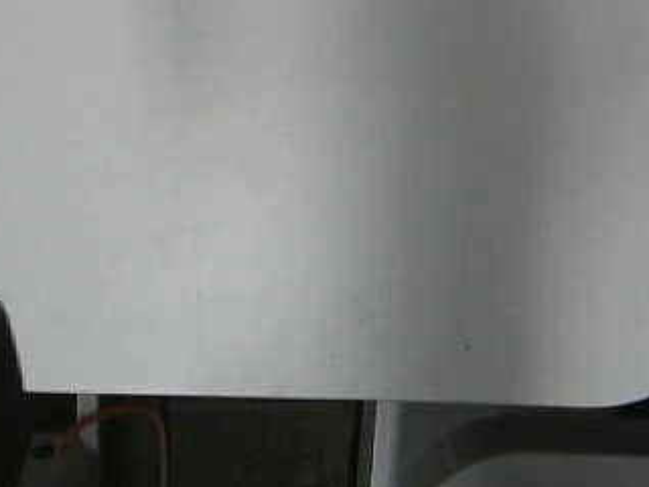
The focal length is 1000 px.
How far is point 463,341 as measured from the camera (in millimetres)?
304

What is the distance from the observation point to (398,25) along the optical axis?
274mm

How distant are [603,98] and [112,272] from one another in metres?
0.149

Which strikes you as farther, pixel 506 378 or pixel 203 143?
pixel 506 378

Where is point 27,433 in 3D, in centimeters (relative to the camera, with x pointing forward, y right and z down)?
(13.0, -3.6, 2.3)

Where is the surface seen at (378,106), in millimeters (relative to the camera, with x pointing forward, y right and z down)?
(281, 15, -39)

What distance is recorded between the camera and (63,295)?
0.974 ft

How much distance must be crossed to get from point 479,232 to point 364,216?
0.113 ft

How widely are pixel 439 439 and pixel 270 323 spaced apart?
23.5 cm

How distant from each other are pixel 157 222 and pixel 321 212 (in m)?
0.046

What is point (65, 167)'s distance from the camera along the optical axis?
0.935 feet

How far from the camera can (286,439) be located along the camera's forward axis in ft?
3.674

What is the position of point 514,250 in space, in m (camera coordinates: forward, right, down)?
(0.295, 0.056, 0.002)

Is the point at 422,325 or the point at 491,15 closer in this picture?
the point at 491,15

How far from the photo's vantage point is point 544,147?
0.285 m

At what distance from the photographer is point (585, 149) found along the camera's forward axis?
11.23 inches

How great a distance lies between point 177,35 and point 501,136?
3.75 inches

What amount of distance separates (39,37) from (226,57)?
0.049 metres

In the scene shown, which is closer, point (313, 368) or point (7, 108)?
point (7, 108)

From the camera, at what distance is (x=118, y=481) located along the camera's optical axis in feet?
3.726

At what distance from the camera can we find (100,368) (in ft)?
0.996
